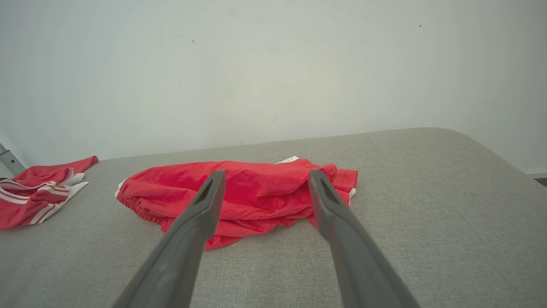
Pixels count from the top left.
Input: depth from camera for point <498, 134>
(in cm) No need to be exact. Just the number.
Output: 59
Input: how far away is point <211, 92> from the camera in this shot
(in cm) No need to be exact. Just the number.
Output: 61
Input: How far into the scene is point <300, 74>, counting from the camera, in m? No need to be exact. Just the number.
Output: 0.56
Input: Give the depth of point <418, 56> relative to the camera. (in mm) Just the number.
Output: 514
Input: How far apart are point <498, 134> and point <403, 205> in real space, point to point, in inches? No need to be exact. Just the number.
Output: 24
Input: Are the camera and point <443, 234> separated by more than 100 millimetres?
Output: Yes.
